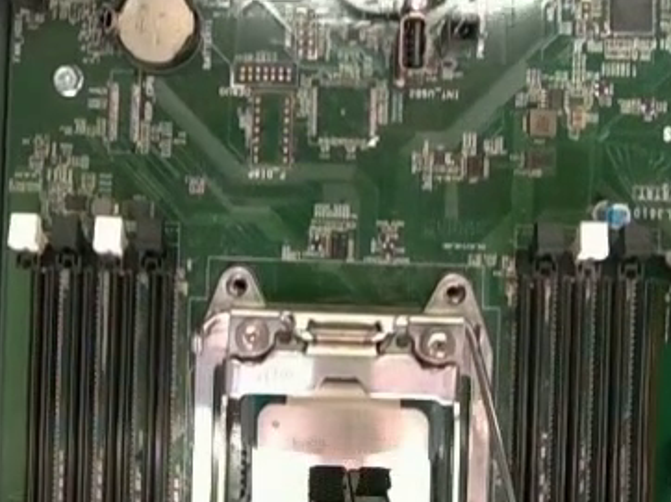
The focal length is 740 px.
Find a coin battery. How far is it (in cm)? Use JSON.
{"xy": [158, 28], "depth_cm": 18.6}
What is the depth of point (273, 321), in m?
0.185
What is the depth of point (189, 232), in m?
0.191
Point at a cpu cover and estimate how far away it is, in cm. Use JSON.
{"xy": [330, 343], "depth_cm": 18.3}
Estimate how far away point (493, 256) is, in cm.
18.9
